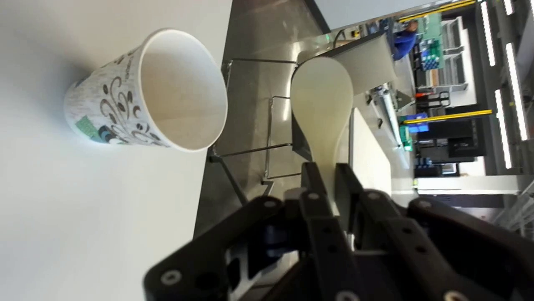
Which side of the whitish plastic spoon at column 321, row 96, right or left, should a spoon go if it must sit between the whitish plastic spoon at column 321, row 96 and the paper cup at column 113, row 100 in the picture?
left

If this image were projected onto a thin translucent screen, which side of the paper cup at column 113, row 100 would the whitish plastic spoon at column 321, row 96 seem to be on, left or right, to someone standing behind the screen?
left

